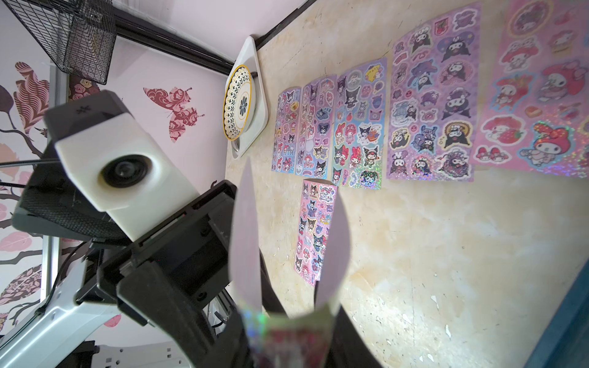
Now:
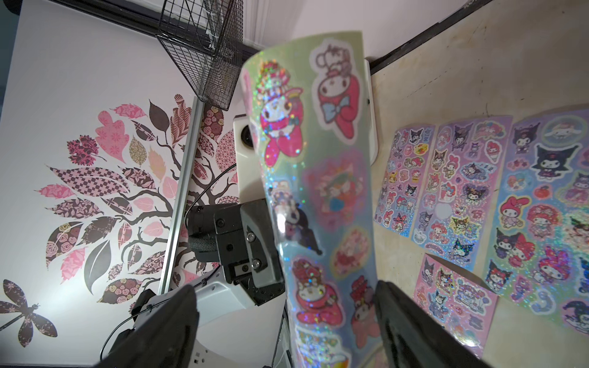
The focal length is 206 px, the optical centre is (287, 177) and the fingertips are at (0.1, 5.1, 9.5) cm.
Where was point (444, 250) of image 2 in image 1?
[312, 171]
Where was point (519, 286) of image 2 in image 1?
[344, 175]
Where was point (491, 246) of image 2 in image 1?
[333, 158]
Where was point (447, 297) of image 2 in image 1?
[315, 200]
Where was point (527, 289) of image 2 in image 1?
[347, 175]
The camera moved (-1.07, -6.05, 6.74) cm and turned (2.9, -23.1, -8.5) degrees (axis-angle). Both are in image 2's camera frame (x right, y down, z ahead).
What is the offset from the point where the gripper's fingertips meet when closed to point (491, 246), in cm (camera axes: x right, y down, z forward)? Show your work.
Same point in image 1: (333, 158)
Lens distortion: small, but non-square pixels can throw off triangulation
Estimated depth ≈ 22.1 cm
Right of the camera ≈ 22.0 cm
Down from the camera ≈ 7.0 cm
Offset = (right, down, depth) − fingertips = (22.0, 7.0, 22.1) − (0.1, 5.1, 9.5) = (21.9, 1.9, 12.6) cm
Is that point where the fingertips would close? no
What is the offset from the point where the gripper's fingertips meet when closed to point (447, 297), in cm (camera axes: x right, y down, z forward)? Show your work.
Same point in image 1: (315, 200)
Lens distortion: small, but non-square pixels can throw off triangulation
Estimated depth ≈ 25.1 cm
Right of the camera ≈ 19.6 cm
Down from the camera ≈ 13.7 cm
Offset = (right, down, depth) − fingertips = (19.6, 13.7, 25.1) − (0.1, 5.1, 9.5) = (19.5, 8.6, 15.6) cm
Is that point where the fingertips would close? no
